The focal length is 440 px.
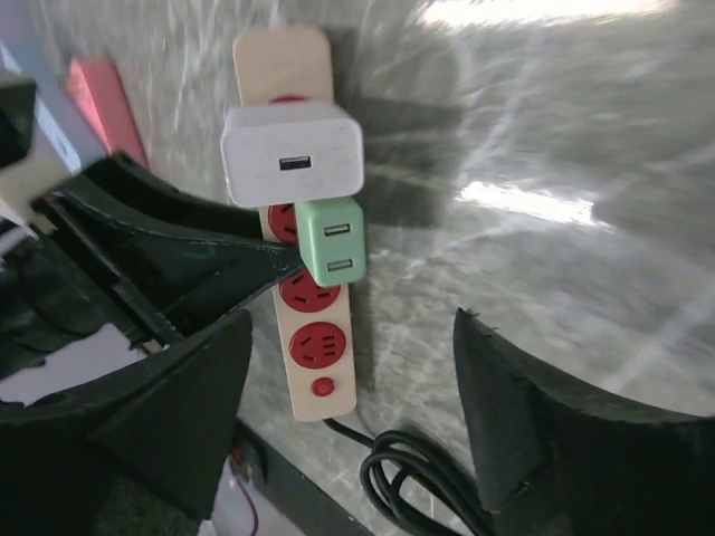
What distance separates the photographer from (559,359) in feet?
0.679

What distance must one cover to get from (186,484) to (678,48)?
0.600 feet

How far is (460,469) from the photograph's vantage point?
0.290 metres

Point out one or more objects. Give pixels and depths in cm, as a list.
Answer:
- strip (321, 374): 29.3 cm

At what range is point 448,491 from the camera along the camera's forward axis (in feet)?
0.930

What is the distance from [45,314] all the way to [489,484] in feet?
0.783

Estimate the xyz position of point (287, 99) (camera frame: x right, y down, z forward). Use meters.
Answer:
(-0.037, -0.079, 0.209)

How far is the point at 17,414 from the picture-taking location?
6.2 cm

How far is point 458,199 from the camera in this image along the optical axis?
8.33 inches

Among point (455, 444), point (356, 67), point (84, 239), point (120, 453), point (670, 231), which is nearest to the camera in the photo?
point (120, 453)

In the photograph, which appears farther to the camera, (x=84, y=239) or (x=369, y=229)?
(x=369, y=229)

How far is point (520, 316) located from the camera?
0.213 m

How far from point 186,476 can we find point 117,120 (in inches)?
16.91

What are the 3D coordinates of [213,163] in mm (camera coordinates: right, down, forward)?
(-124, -84, 358)

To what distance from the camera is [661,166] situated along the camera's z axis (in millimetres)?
150

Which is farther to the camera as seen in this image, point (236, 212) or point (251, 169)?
point (236, 212)

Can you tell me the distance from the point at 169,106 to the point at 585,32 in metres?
0.336

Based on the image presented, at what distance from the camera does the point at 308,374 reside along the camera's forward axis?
291 millimetres
